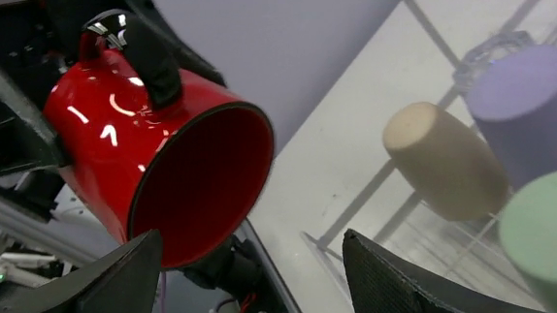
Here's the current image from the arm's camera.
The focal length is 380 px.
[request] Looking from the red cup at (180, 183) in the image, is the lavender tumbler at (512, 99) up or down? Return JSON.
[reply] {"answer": "up"}
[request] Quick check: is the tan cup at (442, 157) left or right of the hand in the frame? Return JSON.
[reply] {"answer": "right"}
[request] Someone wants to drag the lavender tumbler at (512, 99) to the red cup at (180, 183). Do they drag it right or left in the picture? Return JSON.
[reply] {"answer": "left"}
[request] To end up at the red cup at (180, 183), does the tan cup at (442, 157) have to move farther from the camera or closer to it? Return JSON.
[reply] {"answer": "closer"}
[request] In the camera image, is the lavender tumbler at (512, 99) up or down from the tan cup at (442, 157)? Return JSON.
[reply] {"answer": "up"}
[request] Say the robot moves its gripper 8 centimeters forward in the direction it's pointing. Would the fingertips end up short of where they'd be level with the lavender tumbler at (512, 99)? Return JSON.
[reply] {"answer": true}
